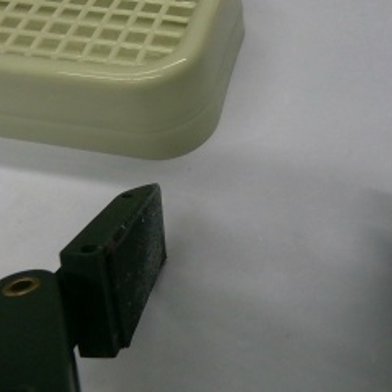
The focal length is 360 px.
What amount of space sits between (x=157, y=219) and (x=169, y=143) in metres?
0.035

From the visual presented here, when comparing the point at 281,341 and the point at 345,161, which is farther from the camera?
the point at 345,161

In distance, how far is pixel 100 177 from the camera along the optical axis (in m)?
0.123

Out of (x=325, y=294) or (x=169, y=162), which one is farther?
(x=169, y=162)

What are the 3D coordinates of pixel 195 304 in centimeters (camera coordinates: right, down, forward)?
(0.0, 3.0, 9.8)

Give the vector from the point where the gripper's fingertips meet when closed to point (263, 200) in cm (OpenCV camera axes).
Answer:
(-0.5, -0.5, 0.1)

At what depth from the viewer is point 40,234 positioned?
11.6 centimetres

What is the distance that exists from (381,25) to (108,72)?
119 millimetres

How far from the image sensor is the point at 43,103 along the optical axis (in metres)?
0.113

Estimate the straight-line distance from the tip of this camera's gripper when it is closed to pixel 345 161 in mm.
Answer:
30

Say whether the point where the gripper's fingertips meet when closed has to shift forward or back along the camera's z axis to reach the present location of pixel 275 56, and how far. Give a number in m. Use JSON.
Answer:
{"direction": "forward", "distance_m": 0.032}

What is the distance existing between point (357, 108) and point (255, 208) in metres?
0.056

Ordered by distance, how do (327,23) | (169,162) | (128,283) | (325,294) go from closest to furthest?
(128,283) < (325,294) < (169,162) < (327,23)

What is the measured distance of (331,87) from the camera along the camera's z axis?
130 mm

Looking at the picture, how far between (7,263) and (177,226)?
0.050m

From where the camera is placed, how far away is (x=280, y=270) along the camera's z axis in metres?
0.099

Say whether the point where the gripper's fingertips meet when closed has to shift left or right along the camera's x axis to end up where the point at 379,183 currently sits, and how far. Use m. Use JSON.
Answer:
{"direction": "right", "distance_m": 0.033}

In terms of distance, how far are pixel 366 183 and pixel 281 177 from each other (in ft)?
0.091

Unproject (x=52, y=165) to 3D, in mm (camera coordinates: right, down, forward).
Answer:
(-47, -10, 128)

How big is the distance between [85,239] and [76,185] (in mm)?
58

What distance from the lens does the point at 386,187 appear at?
0.107 m

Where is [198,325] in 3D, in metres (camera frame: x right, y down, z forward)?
(0.001, 0.035, 0.096)

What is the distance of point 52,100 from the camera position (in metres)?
0.111

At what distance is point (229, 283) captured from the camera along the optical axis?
100 mm

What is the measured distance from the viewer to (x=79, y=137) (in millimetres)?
123

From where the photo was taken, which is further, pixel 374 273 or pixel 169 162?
pixel 169 162

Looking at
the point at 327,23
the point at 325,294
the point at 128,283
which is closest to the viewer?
the point at 128,283
